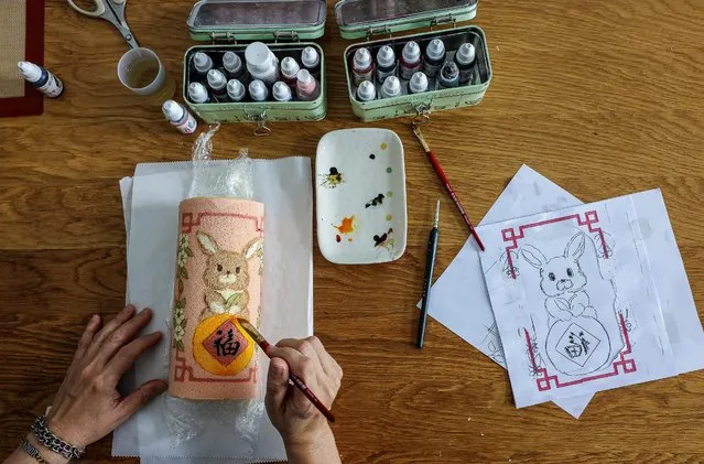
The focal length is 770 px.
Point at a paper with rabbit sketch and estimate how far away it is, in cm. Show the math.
Location: (574, 302)
Edges: (543, 214), (607, 388)
Apparent size = sqrt((607 - 543)^2 + (388 - 214)^2) = 185 px
True size ≈ 22.1 cm
Distance = focal length * true size / apparent size = 770 * 22.1 / 185 = 92.0 cm
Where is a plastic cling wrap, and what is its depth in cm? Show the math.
Location: (216, 301)
Edges: (216, 126), (233, 456)
Apparent size = sqrt((233 - 216)^2 + (456 - 126)^2) = 330 px
True size ≈ 37.2 cm
Distance = focal length * true size / apparent size = 770 * 37.2 / 330 = 86.8 cm
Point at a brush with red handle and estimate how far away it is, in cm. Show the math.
Location: (446, 183)
Edges: (413, 125), (483, 250)
Apparent size = sqrt((483 - 413)^2 + (250 - 125)^2) = 143 px
True size ≈ 17.4 cm
Distance = focal length * true size / apparent size = 770 * 17.4 / 143 = 93.7 cm
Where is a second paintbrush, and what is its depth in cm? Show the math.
Location: (429, 277)
Edges: (419, 347), (439, 198)
Apparent size = sqrt((439 - 419)^2 + (347 - 198)^2) = 150 px
True size ≈ 17.9 cm
Distance = focal length * true size / apparent size = 770 * 17.9 / 150 = 91.9 cm
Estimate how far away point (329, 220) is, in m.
0.935
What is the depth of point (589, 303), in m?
0.921
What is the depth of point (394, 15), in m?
0.927
